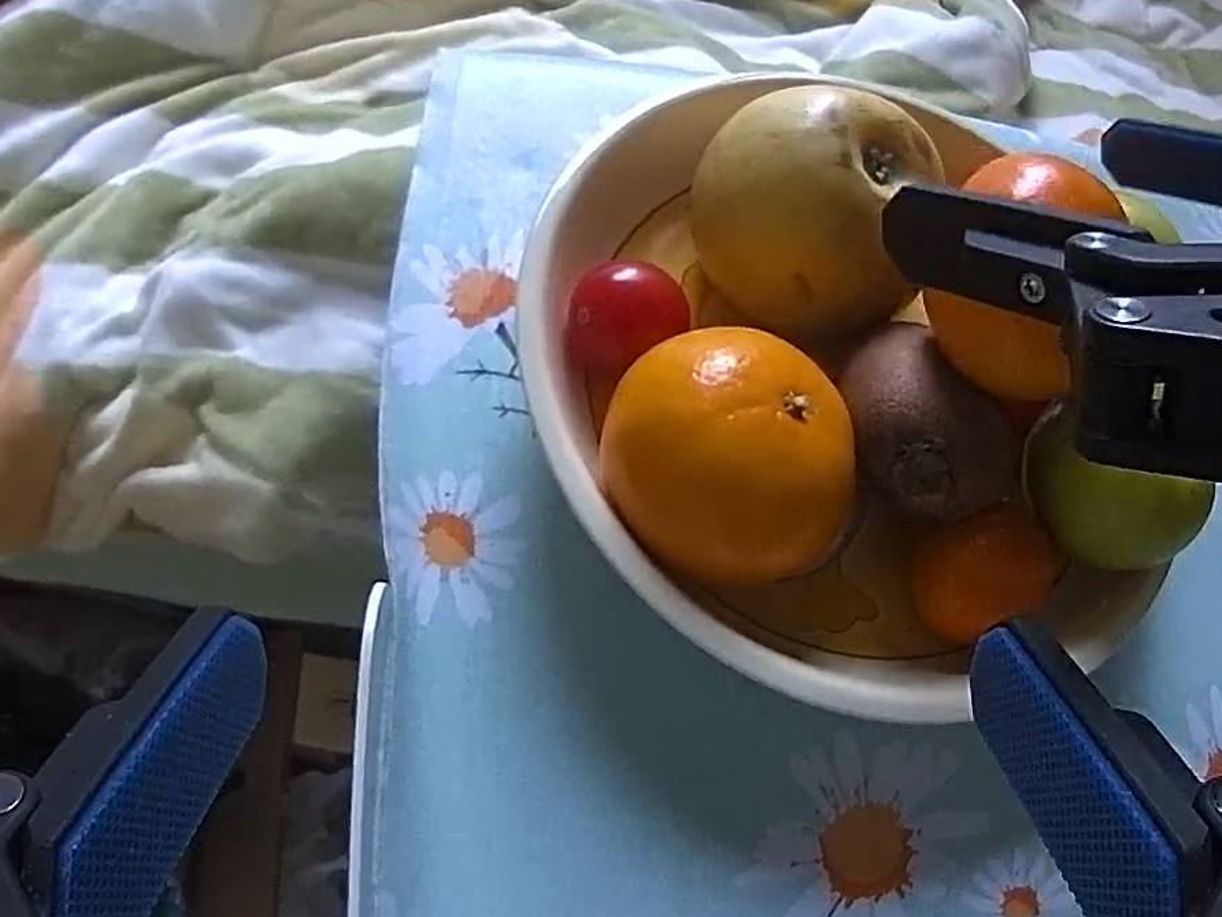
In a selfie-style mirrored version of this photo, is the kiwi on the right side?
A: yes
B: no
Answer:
B
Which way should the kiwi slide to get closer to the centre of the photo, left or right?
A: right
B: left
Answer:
B
